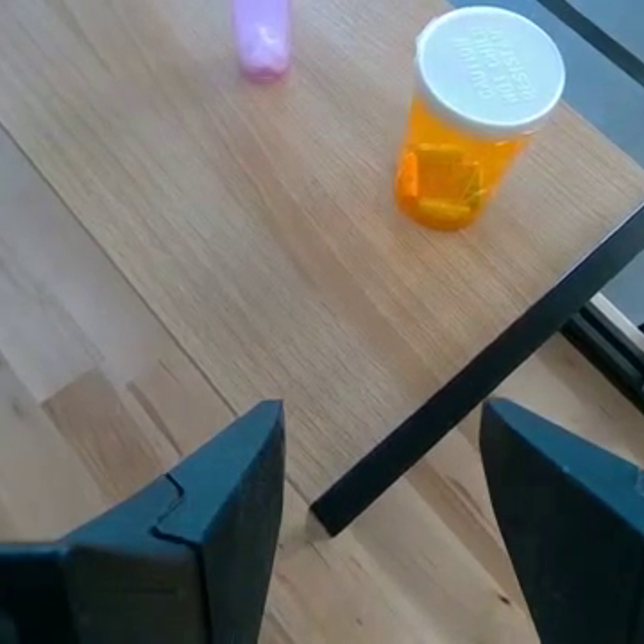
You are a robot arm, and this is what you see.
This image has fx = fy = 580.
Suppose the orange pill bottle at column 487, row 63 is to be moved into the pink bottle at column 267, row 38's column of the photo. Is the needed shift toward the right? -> no
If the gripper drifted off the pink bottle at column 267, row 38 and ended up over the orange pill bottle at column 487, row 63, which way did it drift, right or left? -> right
